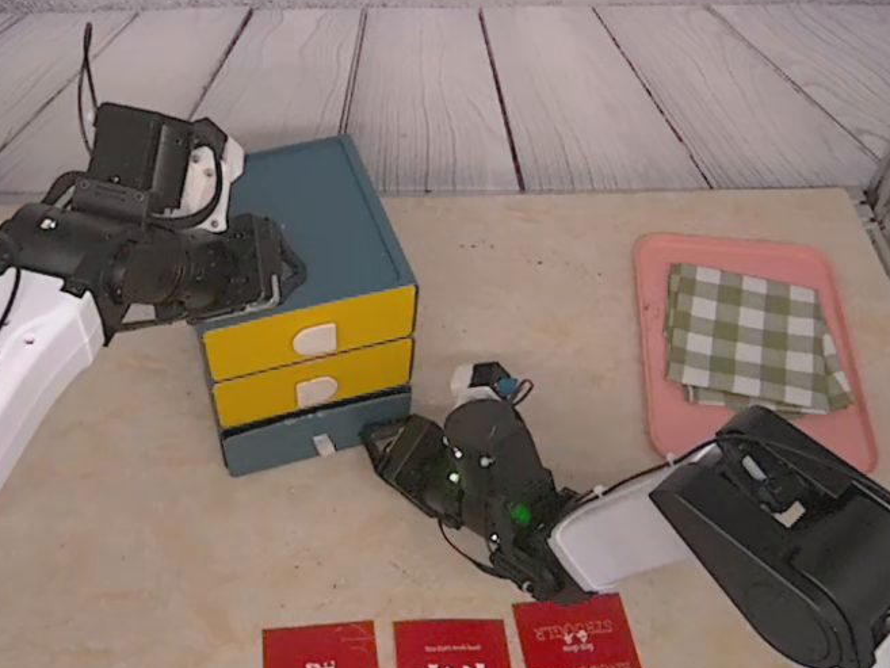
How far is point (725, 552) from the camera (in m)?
0.552
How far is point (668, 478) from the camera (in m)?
0.596
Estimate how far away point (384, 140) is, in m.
1.212
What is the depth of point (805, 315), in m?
1.106
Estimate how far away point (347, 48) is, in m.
1.117
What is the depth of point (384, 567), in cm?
93.5
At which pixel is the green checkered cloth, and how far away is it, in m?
(734, 342), 1.081 m
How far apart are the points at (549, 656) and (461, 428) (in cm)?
23.8
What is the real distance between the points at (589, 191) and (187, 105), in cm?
50.1
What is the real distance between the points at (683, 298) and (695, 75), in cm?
25.6
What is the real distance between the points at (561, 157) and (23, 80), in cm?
63.4
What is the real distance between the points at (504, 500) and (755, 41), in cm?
62.3
